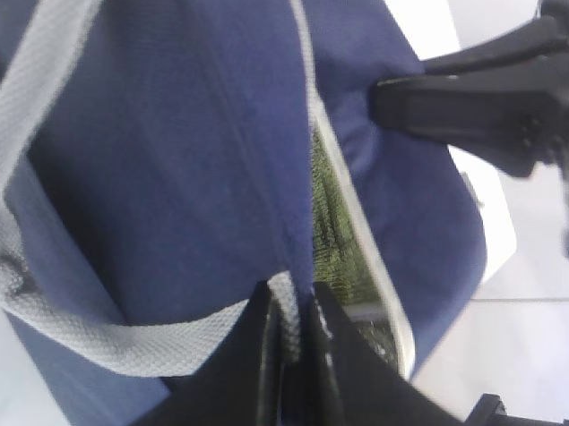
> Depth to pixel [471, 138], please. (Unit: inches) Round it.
8 inches
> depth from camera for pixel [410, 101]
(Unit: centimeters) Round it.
18 centimeters
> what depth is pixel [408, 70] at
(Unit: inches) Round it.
7 inches
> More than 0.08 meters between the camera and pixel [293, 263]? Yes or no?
yes
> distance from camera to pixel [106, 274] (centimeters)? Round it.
15 centimeters
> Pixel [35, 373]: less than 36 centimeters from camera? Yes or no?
yes
